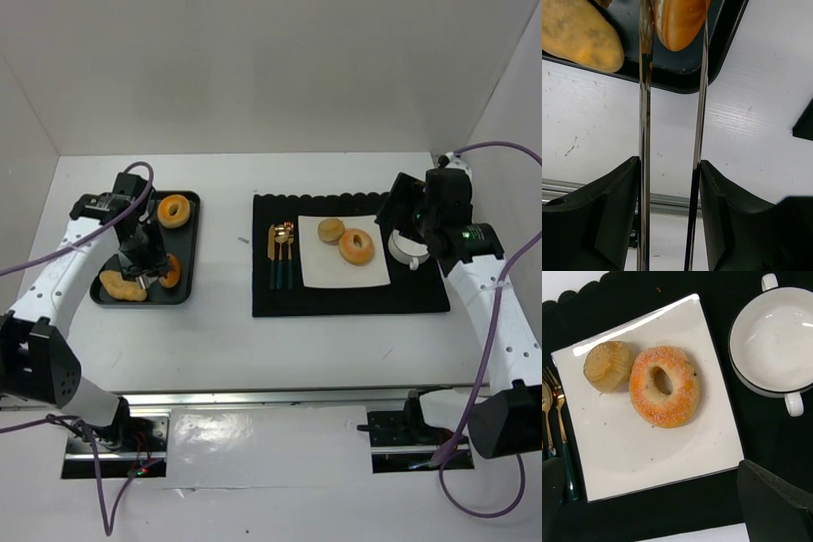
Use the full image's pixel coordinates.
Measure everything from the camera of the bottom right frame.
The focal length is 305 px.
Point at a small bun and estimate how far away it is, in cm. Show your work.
Position in the image: (608, 365)
Edges: (601, 391), (614, 340)
Size in the image = √((614 - 601)² + (391 - 340)²) = 53 px
Actual size ≈ 6.3 cm
Distance from the camera = focal length · actual size / size in the image = 305 · 6.3 / 53 = 36.3 cm
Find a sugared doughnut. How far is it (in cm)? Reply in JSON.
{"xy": [664, 385], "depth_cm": 36.3}
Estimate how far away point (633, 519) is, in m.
0.39
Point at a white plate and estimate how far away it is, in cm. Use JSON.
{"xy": [639, 453], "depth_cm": 39.0}
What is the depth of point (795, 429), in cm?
33.5
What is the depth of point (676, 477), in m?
0.37
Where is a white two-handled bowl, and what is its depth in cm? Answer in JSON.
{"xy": [784, 336], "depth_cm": 33.7}
